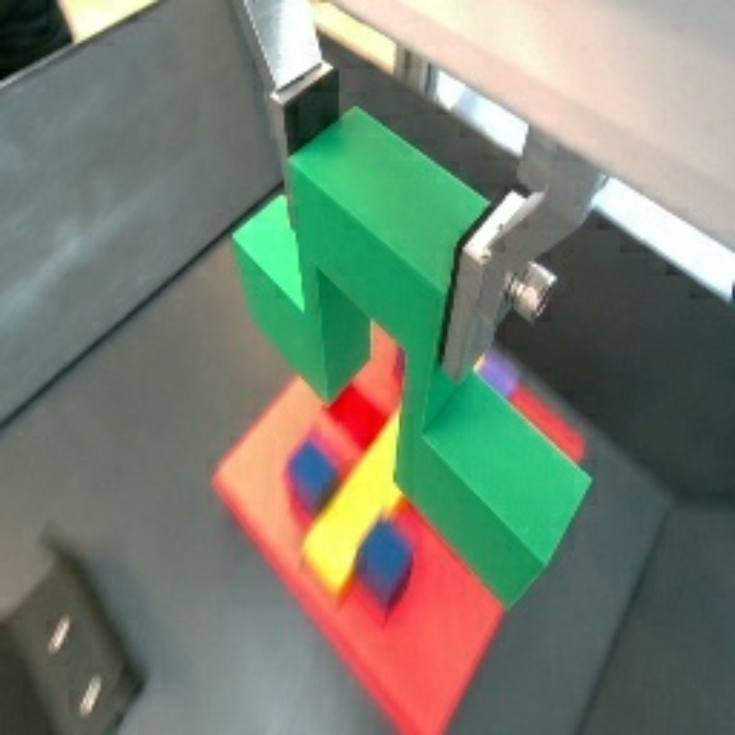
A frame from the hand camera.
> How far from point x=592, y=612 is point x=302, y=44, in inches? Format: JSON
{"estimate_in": 16.0}
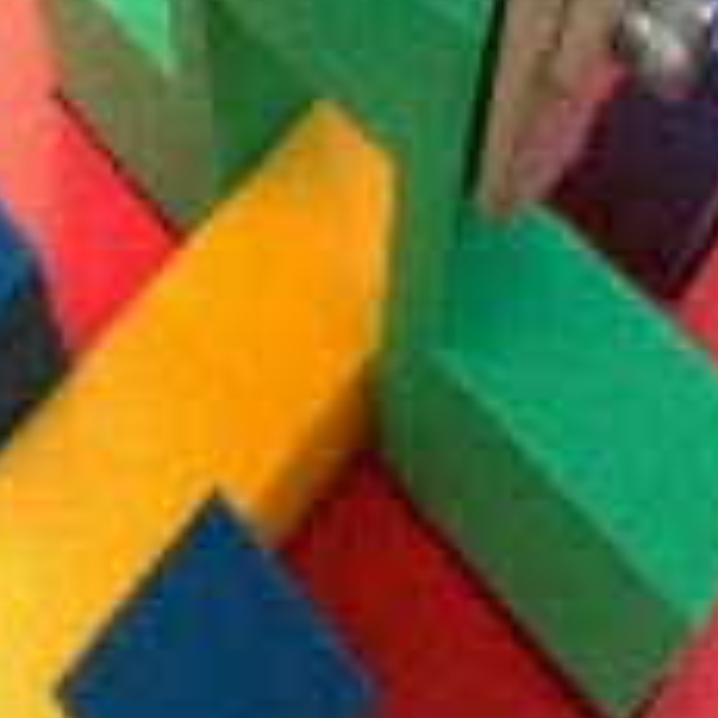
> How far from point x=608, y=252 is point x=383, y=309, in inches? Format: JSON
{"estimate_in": 3.0}
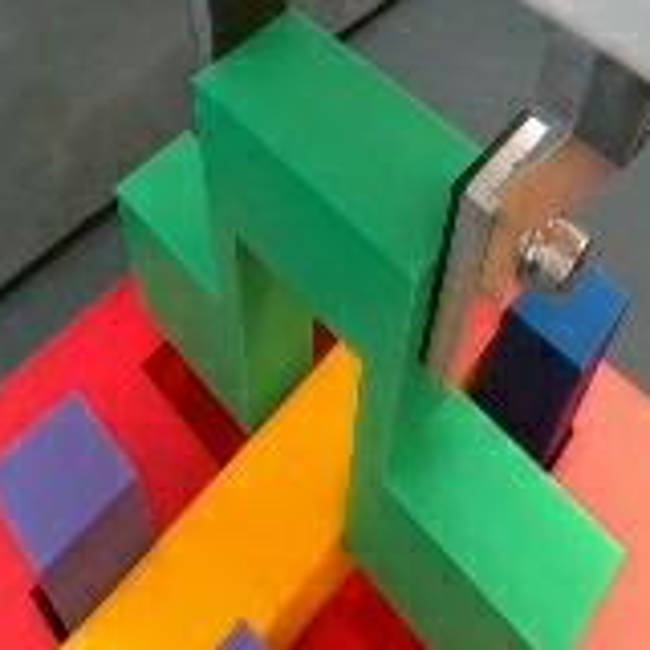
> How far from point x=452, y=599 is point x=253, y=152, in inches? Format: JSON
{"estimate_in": 3.8}
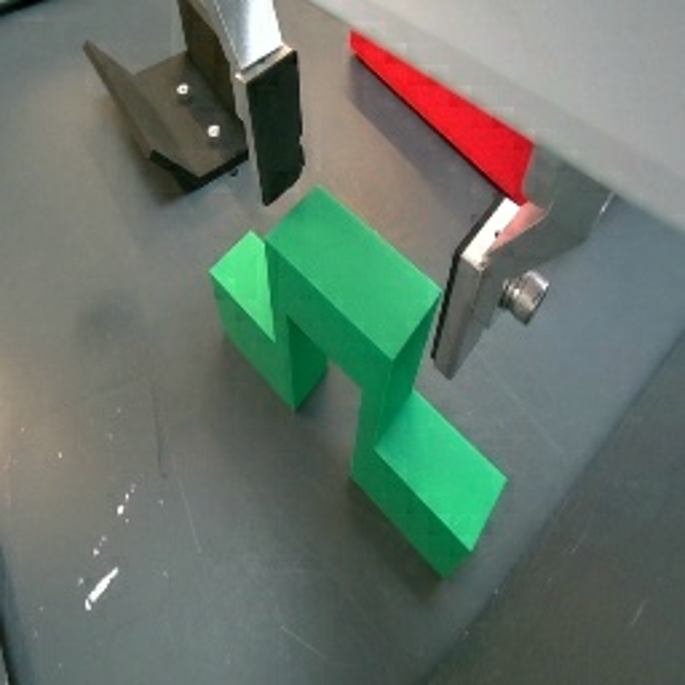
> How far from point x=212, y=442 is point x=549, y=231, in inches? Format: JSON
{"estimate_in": 7.4}
